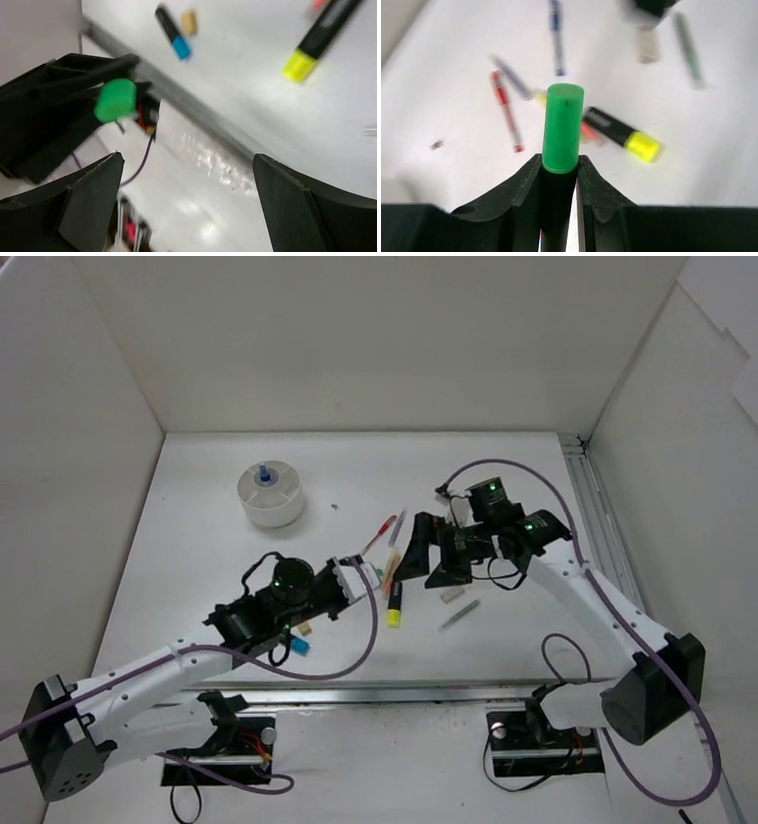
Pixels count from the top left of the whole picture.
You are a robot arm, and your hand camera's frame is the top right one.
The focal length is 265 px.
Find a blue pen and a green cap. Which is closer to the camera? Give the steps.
Blue pen: pixel (556, 36), depth ≈ 41.8 cm
Green cap: pixel (562, 125), depth ≈ 10.9 cm
Compare the depths: 10.9 < 41.8
Closer to the camera: green cap
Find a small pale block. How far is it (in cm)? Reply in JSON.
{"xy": [647, 44], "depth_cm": 35.6}
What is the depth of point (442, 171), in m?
0.415
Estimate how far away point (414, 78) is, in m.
0.509
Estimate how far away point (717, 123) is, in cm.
30.0
